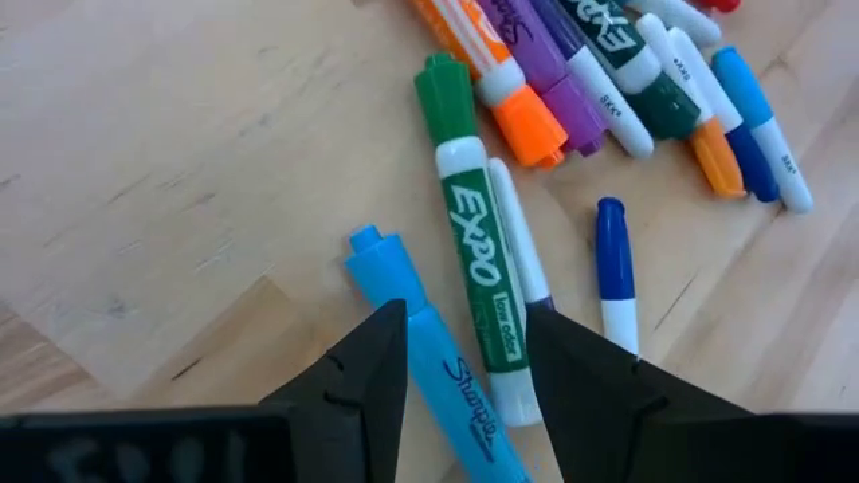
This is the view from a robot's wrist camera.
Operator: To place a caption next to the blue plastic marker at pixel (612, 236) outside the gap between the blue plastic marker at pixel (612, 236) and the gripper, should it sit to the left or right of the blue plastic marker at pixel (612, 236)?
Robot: Right
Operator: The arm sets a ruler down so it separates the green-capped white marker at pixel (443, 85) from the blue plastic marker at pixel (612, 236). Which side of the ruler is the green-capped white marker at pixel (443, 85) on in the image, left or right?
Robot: Left
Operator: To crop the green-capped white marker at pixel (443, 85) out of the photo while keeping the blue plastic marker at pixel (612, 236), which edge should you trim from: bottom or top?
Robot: Top
